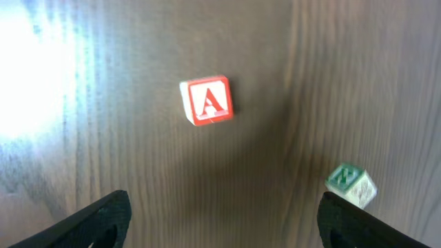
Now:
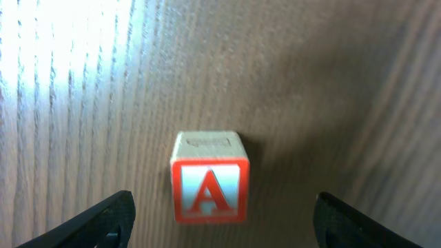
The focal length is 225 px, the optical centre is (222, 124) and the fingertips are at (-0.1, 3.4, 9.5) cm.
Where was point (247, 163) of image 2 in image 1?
[227, 80]
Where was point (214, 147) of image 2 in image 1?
[205, 78]
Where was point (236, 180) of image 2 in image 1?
[223, 91]
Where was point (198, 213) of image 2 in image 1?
[206, 116]
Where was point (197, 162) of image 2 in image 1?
[199, 82]
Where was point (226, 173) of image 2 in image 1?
[216, 87]
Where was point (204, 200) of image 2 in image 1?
[208, 106]
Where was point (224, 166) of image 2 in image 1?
[215, 82]
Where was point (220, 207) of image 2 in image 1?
[218, 109]
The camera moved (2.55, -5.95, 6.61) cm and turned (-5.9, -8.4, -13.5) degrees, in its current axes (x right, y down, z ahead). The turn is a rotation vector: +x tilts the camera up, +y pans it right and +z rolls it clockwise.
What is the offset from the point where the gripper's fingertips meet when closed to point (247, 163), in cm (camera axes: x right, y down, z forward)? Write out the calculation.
Same point in image 1: (227, 80)
Lens distortion: small
Corrected for the turn = (227, 80) rotated by (5.9, 8.4, 13.5) degrees = (274, 61)
Shift in y = 61 − 163 = -102 px
Pixels from centre = 61 − 124 = -63 px
Depth = (focal length × move down − pixels from centre × move ahead) / shift = (225 × (-5.95) − (-63) × 6.61) / (-102) = (-1338.75 − (-416.43)) / (-102) = -922.32 / (-102) = 9.0 cm
Right of the camera = (x − centre x) × depth / focal length = (247 − 222) × 9.0 / 225 = 1.0 cm
Down from the camera = (y − centre y) × depth / focal length = (163 − 124) × 9.0 / 225 = 1.6 cm
From the fingertips = (right, down, depth) − fingertips = (1.0, 1.6, 9.0) − (-0.1, 3.4, 9.5) = (1.1, -1.8, -0.5) cm
If I closed now, would that point be between the fingertips? no
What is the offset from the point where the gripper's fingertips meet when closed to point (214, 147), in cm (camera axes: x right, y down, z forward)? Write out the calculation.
Same point in image 1: (205, 78)
Lens distortion: small
Corrected for the turn = (205, 78) rotated by (5.9, 8.4, 13.5) degrees = (252, 54)
Shift in y = 54 − 147 = -93 px
Pixels from centre = 54 − 124 = -70 px
Depth = (focal length × move down − pixels from centre × move ahead) / shift = (225 × (-5.95) − (-70) × 6.61) / (-93) = (-1338.75 − (-462.7)) / (-93) = -876.05 / (-93) = 9.4 cm
Right of the camera = (x − centre x) × depth / focal length = (214 − 222) × 9.4 / 225 = -0.3 cm
Down from the camera = (y − centre y) × depth / focal length = (147 − 124) × 9.4 / 225 = 1.0 cm
From the fingertips = (right, down, depth) − fingertips = (-0.3, 1.0, 9.4) − (-0.1, 3.4, 9.5) = (-0.2, -2.4, -0.1) cm
If I closed now, would that point be between the fingertips? no
